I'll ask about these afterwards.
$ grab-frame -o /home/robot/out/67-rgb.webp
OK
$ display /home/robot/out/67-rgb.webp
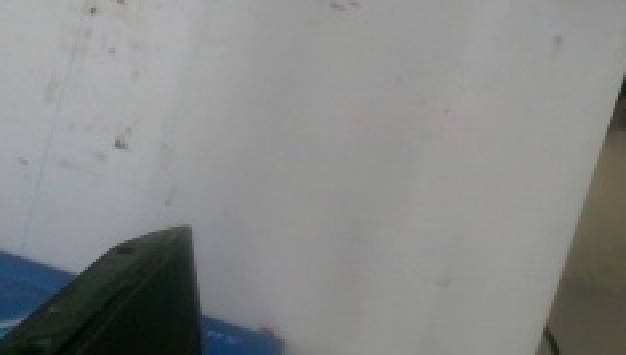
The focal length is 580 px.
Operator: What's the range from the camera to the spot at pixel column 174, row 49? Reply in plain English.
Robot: The camera is 0.336 m from the spot at pixel column 174, row 49.
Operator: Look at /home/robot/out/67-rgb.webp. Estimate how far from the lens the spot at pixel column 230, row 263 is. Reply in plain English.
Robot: I'd say 0.329 m.
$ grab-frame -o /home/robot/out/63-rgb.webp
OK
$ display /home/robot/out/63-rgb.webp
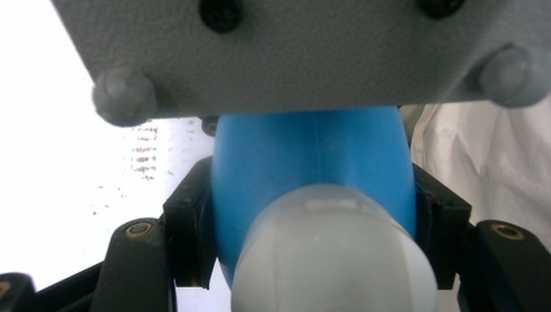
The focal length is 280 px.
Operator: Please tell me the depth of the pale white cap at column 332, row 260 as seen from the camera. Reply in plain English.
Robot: That's 0.052 m.
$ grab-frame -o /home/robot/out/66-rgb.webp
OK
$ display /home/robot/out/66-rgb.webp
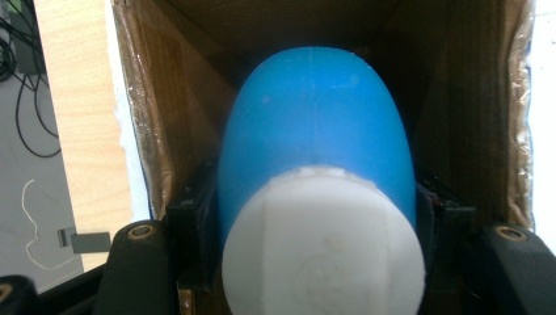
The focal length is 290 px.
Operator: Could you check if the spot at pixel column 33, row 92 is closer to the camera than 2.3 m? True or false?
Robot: True.
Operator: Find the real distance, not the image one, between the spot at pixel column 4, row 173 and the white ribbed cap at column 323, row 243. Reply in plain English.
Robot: Straight line: 1.563 m.
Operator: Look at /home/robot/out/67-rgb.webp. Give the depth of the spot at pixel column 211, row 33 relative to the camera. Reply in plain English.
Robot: Maybe 0.333 m.
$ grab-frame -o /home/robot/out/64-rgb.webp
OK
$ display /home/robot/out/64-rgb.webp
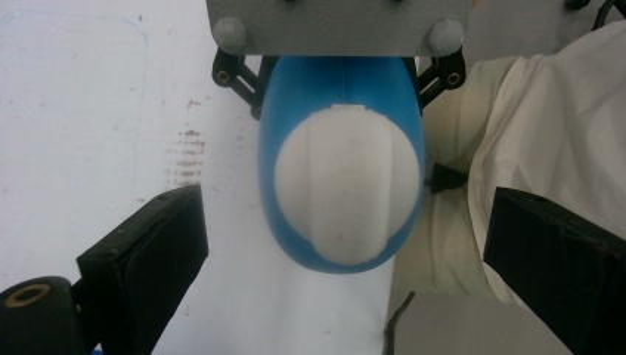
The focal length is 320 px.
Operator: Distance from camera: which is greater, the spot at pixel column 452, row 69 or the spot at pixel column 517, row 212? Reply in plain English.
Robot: The spot at pixel column 452, row 69 is the more distant one.
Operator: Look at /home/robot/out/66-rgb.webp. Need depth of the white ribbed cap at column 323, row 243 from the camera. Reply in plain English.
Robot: Somewhere near 0.054 m.
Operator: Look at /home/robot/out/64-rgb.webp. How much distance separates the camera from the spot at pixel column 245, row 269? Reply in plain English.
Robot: 0.356 m, roughly.
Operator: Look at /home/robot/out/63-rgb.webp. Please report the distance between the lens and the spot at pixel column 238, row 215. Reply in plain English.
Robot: That's 0.074 m.
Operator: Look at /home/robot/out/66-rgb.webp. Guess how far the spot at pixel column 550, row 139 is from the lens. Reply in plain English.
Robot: Depth: 0.205 m.
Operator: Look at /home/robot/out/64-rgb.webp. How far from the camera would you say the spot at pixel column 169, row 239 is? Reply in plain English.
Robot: That's 0.076 m.
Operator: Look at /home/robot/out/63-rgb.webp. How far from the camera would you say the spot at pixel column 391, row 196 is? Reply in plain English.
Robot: Close to 0.076 m.
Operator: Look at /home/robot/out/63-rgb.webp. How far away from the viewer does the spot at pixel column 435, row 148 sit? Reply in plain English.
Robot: It's 0.393 m away.
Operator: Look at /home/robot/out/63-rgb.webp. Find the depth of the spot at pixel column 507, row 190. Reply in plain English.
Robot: About 0.340 m.
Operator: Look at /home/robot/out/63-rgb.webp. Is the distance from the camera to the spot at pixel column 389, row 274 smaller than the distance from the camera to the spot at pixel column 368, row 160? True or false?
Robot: True.
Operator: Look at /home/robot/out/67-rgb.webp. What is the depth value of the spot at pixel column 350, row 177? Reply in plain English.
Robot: Roughly 0.318 m.
